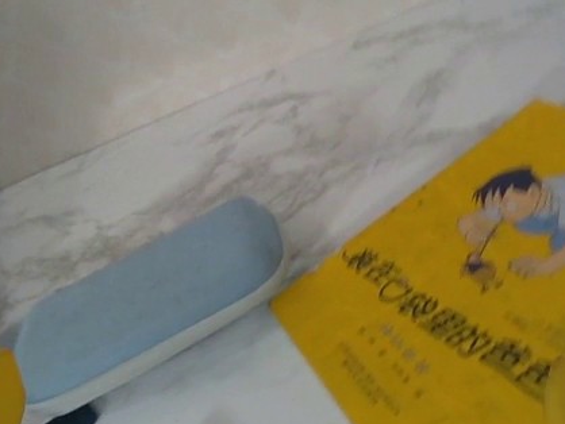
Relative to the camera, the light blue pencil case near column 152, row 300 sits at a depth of two hundred ninety-four millimetres.
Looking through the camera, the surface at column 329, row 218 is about three hundred forty-seven millimetres away.
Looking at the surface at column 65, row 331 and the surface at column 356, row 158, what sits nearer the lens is the surface at column 65, row 331.
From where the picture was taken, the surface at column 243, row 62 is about four hundred eighty-nine millimetres away.
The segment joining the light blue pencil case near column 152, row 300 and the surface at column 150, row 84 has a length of two hundred sixty-two millimetres.
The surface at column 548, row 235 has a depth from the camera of two hundred sixty-three millimetres.
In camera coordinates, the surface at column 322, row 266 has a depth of three hundred seven millimetres.
